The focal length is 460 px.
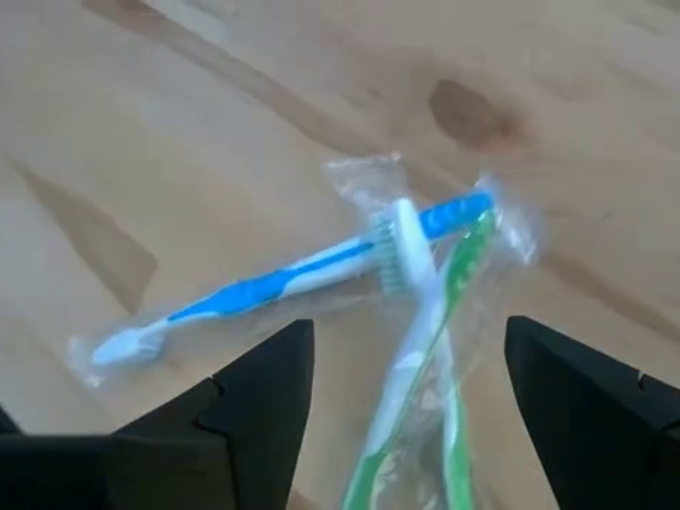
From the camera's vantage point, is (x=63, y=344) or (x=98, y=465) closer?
(x=98, y=465)

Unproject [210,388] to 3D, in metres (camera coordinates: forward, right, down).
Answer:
(0.071, -0.019, 0.020)

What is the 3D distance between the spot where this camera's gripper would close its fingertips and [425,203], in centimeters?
6.1

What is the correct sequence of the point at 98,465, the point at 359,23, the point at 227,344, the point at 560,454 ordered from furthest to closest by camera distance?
the point at 227,344, the point at 359,23, the point at 560,454, the point at 98,465

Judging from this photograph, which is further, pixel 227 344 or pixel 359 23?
pixel 227 344

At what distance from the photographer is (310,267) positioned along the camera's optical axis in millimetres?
170

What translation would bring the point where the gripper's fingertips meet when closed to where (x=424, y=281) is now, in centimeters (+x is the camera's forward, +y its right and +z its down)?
(4.0, 0.9, -1.0)

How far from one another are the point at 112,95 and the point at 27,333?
0.445 ft

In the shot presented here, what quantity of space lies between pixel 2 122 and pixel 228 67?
0.15 metres

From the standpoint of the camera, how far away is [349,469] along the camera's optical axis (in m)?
0.17

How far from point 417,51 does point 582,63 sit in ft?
0.17

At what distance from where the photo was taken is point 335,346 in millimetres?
173

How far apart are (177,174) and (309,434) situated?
0.12m

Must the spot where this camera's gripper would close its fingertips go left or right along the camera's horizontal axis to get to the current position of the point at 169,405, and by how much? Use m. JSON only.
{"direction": "left", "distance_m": 0.043}

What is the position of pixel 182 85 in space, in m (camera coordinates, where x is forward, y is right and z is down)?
(0.202, -0.068, -0.073)

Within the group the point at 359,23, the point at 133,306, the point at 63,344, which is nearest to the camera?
the point at 359,23

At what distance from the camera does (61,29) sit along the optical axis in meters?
0.24

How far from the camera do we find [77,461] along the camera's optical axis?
3.6cm

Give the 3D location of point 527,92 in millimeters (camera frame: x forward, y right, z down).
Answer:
(140, 59, -51)

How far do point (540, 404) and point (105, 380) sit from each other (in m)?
0.21

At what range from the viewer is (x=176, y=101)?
204 mm

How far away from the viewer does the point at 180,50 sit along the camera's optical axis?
202mm

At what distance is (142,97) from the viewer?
0.698 feet

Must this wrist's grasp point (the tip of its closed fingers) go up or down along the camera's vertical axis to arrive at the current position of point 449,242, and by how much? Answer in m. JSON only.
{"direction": "up", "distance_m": 0.022}

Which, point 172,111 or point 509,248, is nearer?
point 509,248

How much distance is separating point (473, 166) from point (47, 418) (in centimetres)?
25.0

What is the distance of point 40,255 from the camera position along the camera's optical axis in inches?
9.79
